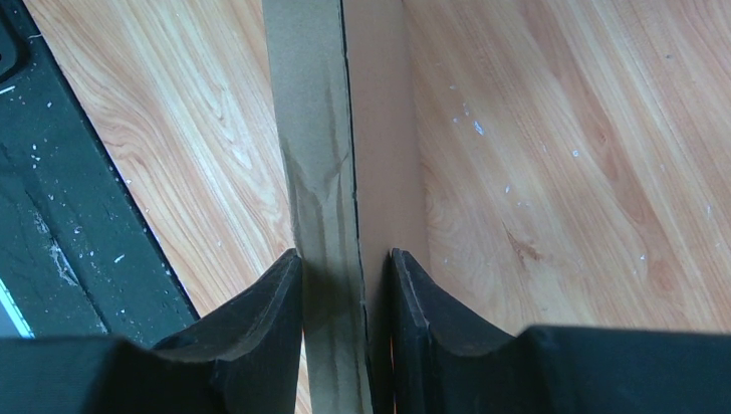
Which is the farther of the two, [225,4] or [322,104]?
[225,4]

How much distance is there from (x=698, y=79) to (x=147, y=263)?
337mm

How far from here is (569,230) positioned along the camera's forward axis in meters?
0.247

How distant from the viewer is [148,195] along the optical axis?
0.274 m

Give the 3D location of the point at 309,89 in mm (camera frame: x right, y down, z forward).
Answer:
(-16, -33, 121)

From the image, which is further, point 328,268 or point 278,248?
point 278,248

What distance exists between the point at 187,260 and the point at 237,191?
0.059 m

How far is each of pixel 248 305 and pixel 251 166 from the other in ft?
0.597

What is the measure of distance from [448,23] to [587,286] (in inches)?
6.59

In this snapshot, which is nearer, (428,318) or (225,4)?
(428,318)

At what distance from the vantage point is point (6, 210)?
11.08 inches

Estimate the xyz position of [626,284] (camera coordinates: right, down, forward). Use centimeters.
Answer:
(14.6, 4.4, 24.7)

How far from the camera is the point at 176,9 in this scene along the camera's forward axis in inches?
10.03

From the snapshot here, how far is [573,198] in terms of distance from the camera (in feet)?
0.800

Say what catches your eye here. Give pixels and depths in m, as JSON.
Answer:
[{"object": "box", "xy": [310, 121], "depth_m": 0.123}]

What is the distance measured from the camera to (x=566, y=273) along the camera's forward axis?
25.0 centimetres

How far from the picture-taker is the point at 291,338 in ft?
0.311

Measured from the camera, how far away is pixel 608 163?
0.239m
